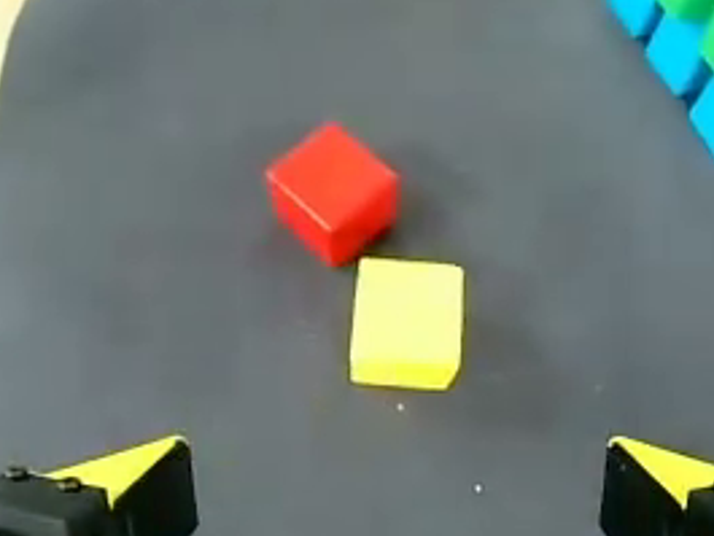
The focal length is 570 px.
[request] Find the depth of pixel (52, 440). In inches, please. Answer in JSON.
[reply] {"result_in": 6.8}
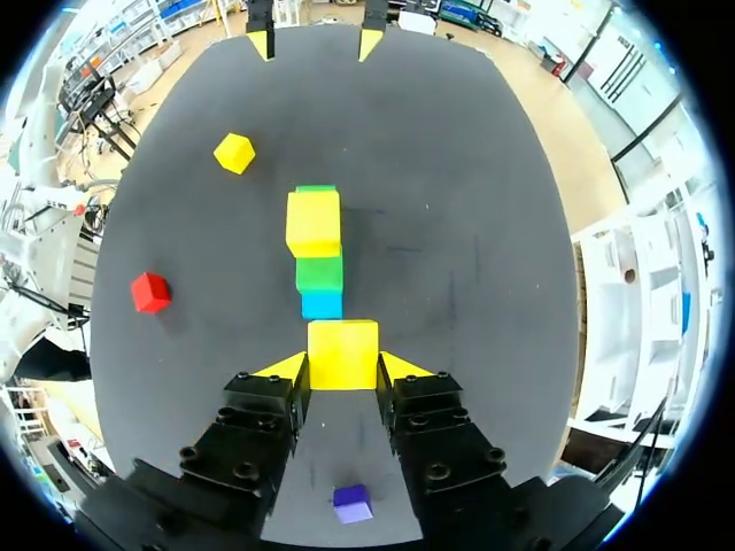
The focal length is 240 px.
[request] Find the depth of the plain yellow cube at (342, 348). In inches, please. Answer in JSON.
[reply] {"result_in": 3.9}
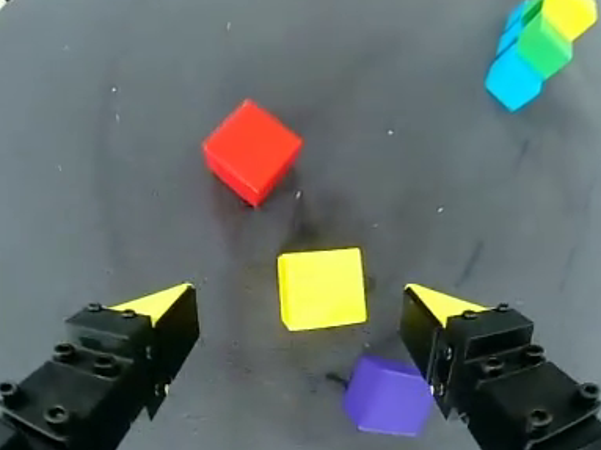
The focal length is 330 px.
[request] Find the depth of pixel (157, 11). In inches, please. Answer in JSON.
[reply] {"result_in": 6.4}
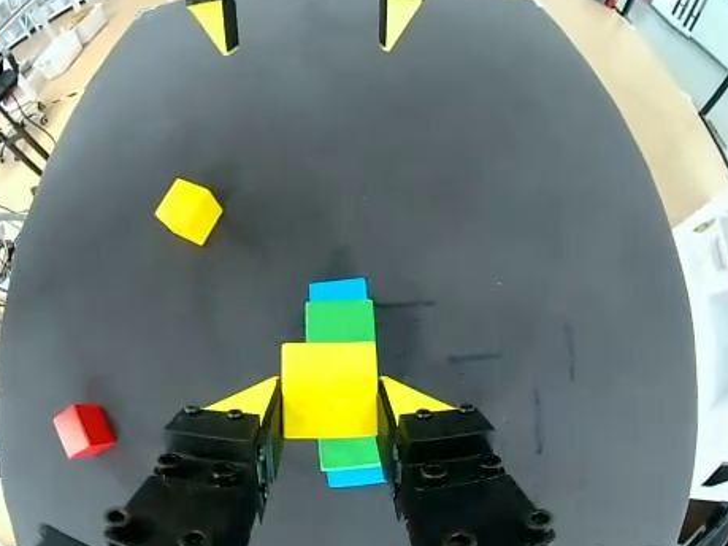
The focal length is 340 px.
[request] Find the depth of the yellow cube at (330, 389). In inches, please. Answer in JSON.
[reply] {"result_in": 4.3}
